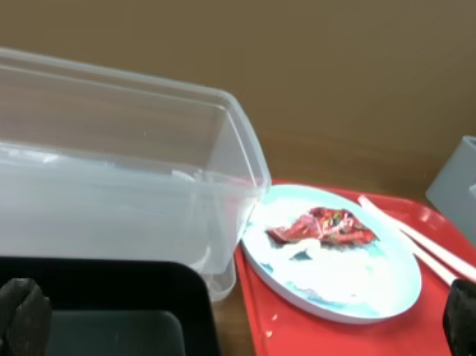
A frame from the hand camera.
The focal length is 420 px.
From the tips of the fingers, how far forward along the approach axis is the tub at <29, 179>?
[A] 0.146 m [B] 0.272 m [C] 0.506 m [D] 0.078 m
A
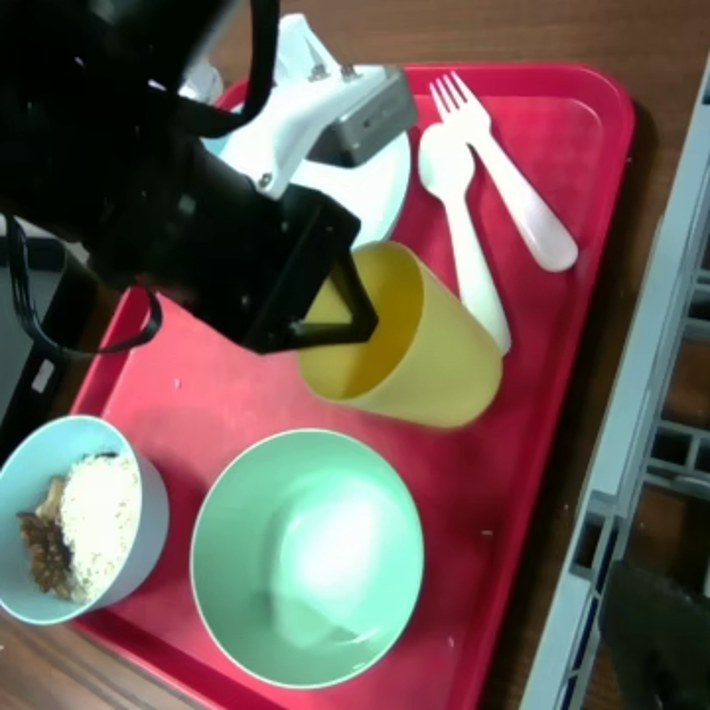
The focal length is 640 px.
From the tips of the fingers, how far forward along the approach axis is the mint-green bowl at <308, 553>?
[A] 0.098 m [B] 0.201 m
B
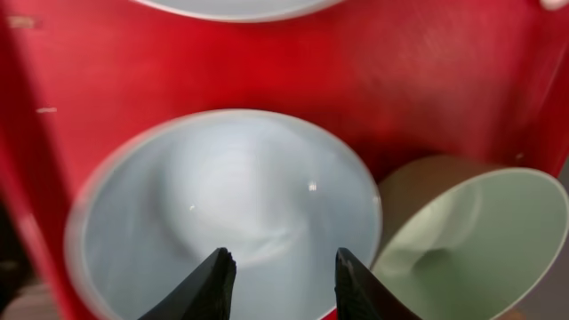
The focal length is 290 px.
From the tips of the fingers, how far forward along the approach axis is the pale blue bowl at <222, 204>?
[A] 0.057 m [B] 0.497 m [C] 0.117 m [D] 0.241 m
A
